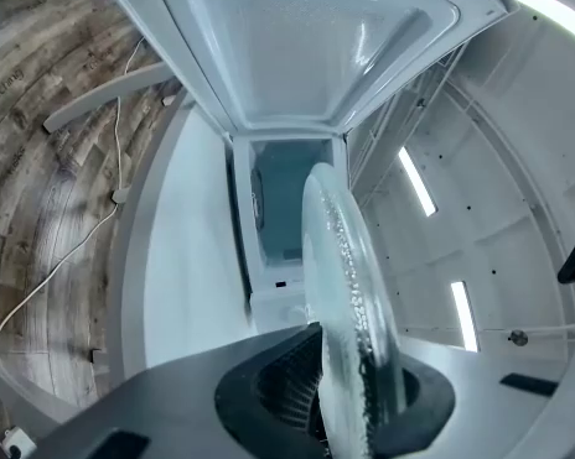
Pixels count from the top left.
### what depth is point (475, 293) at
around 70.6 in

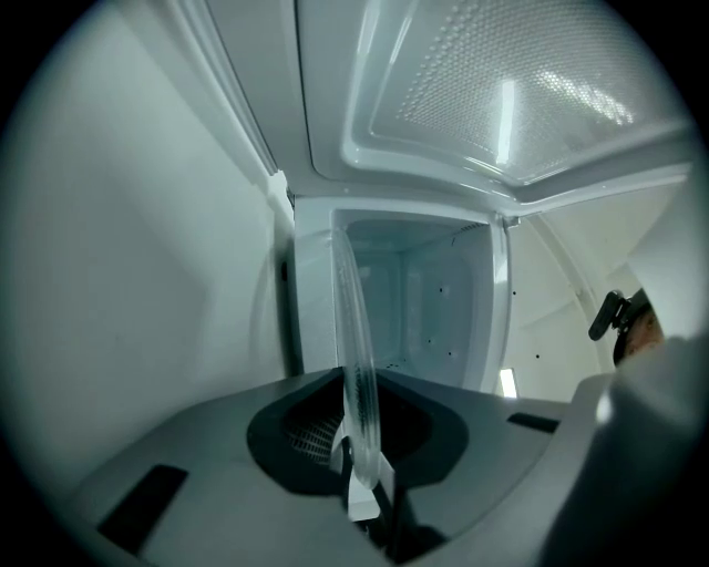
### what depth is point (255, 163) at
around 3.0 in

